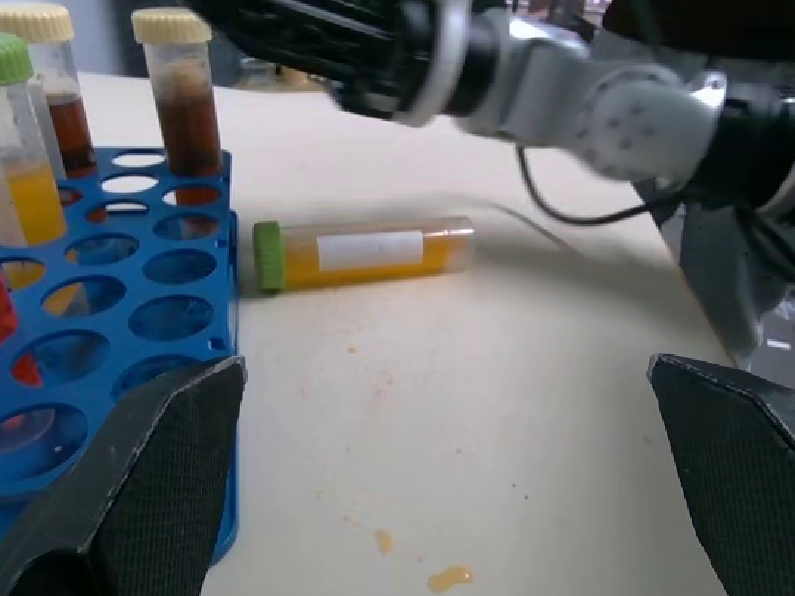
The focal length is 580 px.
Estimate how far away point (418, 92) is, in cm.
27.0
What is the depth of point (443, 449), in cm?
22.2
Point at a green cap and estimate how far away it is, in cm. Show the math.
Location: (267, 235)
Opposite edges: (266, 221), (271, 290)
Span in the image = sqrt((271 - 266)^2 + (290 - 221)^2) = 69 px
Actual span ≈ 3.5 cm
Depth = focal length * actual span / span in the image = 580 * 3.5 / 69 = 29.4 cm
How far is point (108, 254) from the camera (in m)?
0.251
